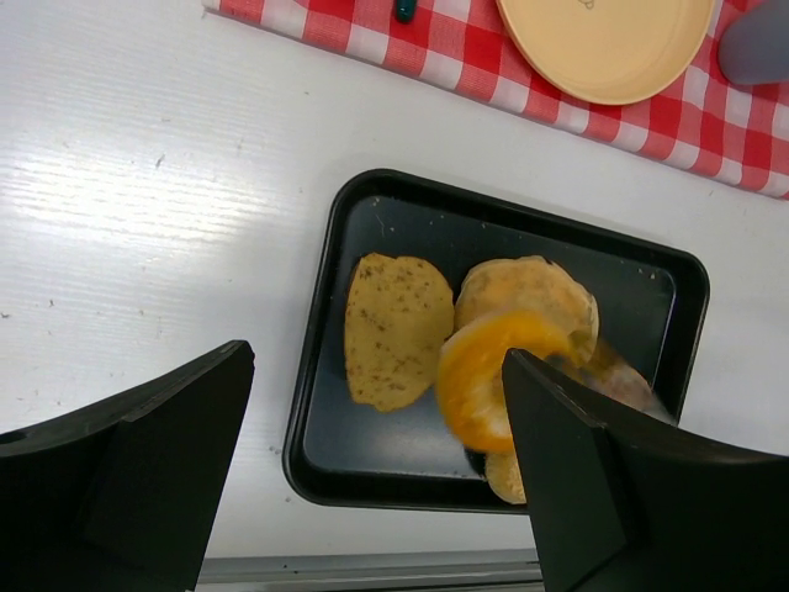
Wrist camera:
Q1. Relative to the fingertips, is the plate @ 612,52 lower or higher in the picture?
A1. Higher.

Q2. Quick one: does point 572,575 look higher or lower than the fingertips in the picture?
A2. Lower.

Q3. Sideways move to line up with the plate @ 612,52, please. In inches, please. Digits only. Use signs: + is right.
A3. +6.9

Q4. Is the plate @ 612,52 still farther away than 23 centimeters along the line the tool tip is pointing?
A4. Yes.

